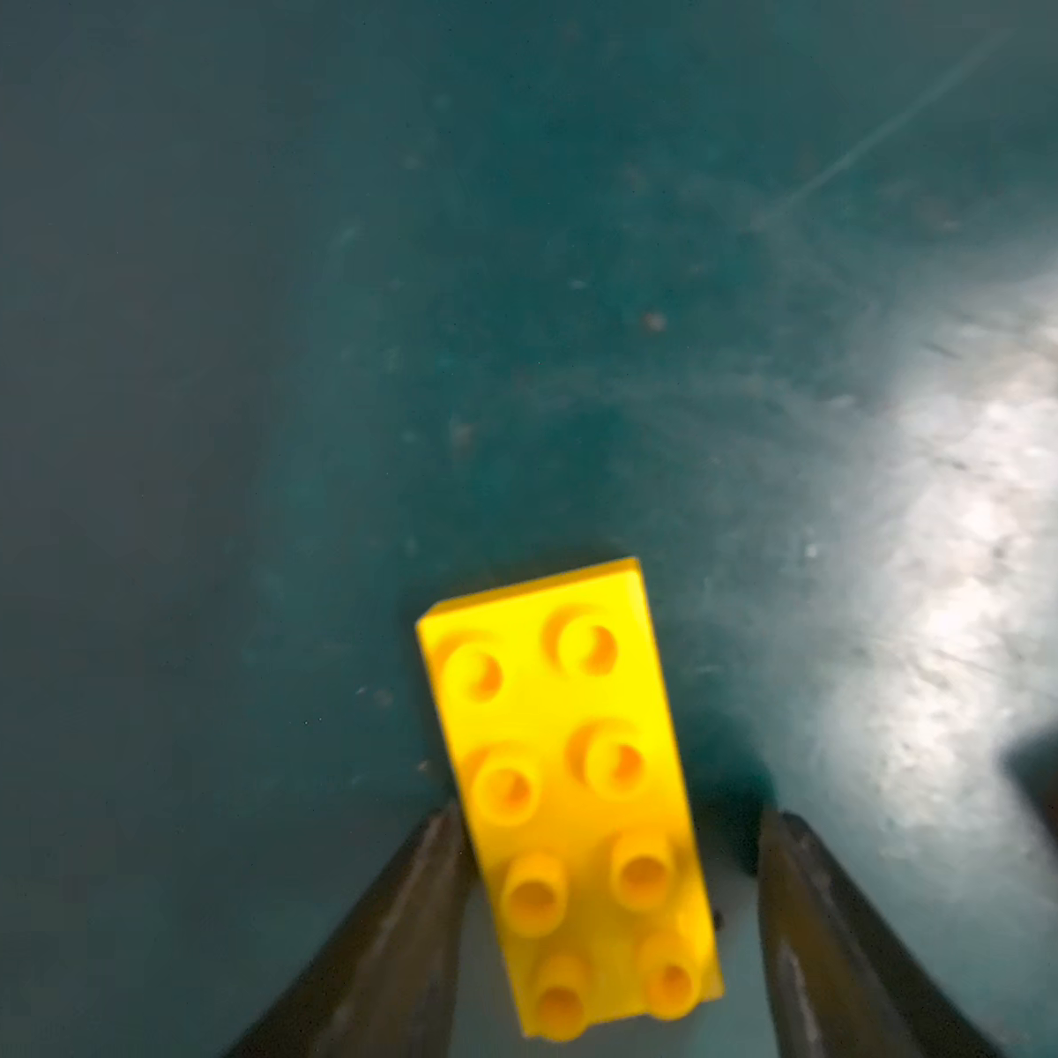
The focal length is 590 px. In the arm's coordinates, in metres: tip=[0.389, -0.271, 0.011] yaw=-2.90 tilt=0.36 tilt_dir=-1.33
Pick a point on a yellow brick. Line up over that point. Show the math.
Yellow brick: pixel (569, 798)
Spot straight below the gripper: (619, 853)
Error right in the picture ≈ -0.008 m
Error up in the picture ≈ 0.015 m
Picture right, in the arm's axes = (cos(yaw), sin(yaw)) = (cos(-2.90), sin(-2.90)) = (-0.971, -0.239)
Picture up, in the arm's axes = (-sin(yaw), cos(yaw)) = (0.239, -0.971)
Move = error right × picture right + error up × picture up = -0.008 × (-0.971, -0.239) + 0.015 × (0.239, -0.971) = (0.011, -0.013) m
New position = tip + move = (0.389, -0.271) + (0.011, -0.013) = (0.400, -0.284) m
Length of the move = √(0.011² + (-0.013)²) = 0.017 m
Lined up to begin with (within 0.02 m)? 0.017 < 0.02, so yes
